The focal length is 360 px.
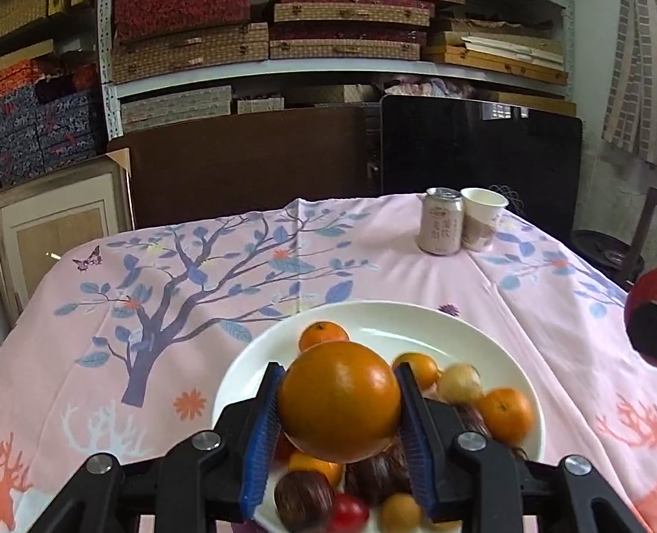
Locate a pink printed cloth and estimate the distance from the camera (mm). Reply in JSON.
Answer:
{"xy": [137, 310], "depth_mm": 416}

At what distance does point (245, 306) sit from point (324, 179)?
0.88m

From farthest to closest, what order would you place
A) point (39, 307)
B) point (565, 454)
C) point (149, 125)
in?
point (149, 125) > point (39, 307) > point (565, 454)

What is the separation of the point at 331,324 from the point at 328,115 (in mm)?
1010

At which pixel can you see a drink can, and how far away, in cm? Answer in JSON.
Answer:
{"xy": [439, 221], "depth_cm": 49.8}

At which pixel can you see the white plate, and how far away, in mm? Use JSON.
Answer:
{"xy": [248, 363], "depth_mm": 295}

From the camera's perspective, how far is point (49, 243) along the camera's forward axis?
1000 millimetres

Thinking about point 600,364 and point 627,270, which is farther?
point 627,270

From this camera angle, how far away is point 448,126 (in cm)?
115.6

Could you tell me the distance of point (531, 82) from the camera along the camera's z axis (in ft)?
4.01

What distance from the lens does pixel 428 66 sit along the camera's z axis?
116.1 cm

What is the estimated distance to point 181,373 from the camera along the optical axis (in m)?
0.32

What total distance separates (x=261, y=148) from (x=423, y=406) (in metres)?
1.17

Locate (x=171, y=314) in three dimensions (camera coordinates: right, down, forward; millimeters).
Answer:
(-189, 57, 405)

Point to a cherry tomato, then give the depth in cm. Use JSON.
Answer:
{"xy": [348, 515], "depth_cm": 17.9}

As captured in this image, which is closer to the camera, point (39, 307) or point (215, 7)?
point (39, 307)

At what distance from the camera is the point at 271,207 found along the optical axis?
1226 millimetres

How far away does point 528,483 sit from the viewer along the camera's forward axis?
0.06 m

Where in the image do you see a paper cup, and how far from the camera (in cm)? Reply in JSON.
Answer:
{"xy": [483, 218], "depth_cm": 49.7}

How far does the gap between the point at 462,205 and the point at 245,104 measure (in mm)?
929

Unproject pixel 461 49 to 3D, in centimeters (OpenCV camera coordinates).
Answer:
(47.4, -80.2, 108.4)

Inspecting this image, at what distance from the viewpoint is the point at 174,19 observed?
2.723ft
